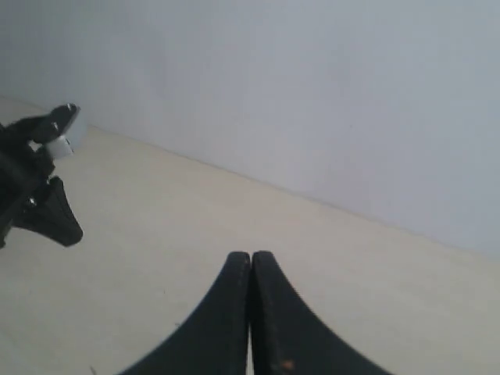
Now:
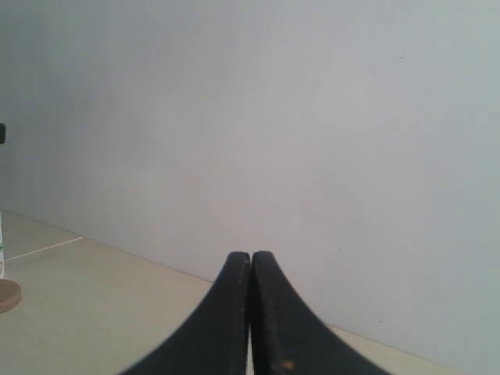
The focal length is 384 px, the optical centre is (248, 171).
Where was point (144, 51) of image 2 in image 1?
out of view
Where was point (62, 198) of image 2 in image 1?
[42, 79]
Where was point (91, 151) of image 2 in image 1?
[63, 21]
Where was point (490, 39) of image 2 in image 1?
out of view
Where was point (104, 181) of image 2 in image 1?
[83, 58]
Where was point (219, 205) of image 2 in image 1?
[214, 84]
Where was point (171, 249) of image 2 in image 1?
[166, 133]
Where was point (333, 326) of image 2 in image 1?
[337, 208]
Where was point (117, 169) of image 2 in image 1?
[95, 44]
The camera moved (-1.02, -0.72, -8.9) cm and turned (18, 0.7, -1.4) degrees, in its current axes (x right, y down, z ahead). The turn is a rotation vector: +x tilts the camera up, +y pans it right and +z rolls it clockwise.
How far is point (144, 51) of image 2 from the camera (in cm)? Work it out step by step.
In image 1: out of view, so can't triangulate
Depth by eye ~ 90.1 cm
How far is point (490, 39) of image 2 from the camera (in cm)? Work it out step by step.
In image 1: out of view, so can't triangulate
Depth by eye ~ 58.6 cm
